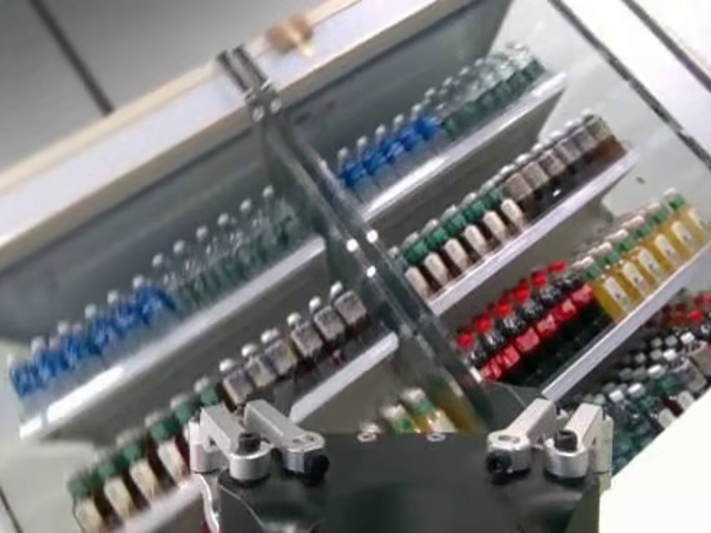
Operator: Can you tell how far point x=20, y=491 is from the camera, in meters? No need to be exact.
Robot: 1.03
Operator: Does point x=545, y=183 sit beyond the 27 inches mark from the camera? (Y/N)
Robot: Y
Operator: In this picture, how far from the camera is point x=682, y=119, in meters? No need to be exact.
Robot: 2.21
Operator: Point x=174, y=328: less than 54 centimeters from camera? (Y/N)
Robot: N
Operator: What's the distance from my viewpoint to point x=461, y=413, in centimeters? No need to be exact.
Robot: 117
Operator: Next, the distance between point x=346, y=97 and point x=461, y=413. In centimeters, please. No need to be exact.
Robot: 103
